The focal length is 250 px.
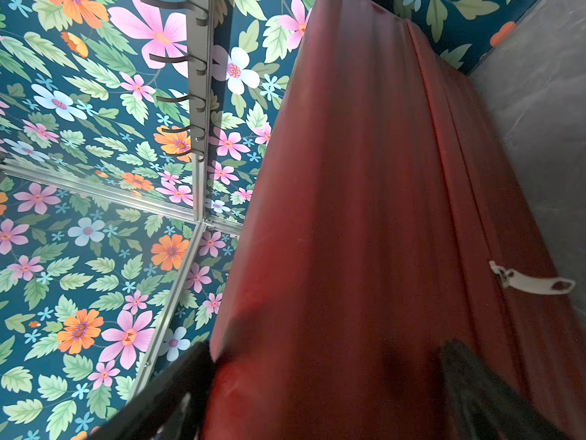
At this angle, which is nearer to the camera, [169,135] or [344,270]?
[344,270]

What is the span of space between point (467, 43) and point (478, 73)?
50 mm

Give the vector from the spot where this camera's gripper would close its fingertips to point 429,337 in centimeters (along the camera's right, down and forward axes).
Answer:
(4.9, 0.1, 0.7)

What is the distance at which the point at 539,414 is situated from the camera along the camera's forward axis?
0.183 feet

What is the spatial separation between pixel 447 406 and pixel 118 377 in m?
0.92

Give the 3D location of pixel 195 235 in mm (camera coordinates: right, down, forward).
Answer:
(-340, 52, 942)

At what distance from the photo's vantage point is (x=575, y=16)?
8.28 inches

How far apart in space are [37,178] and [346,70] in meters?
1.08

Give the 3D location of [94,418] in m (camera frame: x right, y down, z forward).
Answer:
(-0.496, 0.470, 0.714)

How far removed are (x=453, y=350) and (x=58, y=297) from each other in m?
1.01

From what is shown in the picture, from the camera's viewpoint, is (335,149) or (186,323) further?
(186,323)

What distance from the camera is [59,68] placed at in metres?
0.52

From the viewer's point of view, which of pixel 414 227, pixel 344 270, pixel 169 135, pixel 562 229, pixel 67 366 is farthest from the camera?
pixel 67 366

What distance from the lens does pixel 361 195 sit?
0.396ft

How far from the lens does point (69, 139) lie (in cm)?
70.8

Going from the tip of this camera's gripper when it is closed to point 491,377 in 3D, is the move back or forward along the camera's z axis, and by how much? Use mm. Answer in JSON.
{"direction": "back", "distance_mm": 28}

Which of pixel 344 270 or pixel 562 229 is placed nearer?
pixel 344 270

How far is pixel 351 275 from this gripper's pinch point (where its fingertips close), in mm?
30

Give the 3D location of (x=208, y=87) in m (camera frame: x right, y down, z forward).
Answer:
(-0.150, -0.227, 0.465)

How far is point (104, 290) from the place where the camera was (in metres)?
0.82

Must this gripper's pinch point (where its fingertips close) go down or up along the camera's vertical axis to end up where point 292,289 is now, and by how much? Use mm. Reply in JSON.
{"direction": "up", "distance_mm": 24}

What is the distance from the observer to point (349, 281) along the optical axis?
0.324 ft

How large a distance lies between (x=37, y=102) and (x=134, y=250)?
0.43 meters

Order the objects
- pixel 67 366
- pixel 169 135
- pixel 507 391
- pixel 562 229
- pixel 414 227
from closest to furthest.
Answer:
pixel 507 391 < pixel 414 227 < pixel 562 229 < pixel 169 135 < pixel 67 366

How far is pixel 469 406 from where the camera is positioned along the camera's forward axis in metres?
0.07

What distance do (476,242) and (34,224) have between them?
1.11 m

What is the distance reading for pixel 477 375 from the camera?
0.225 feet
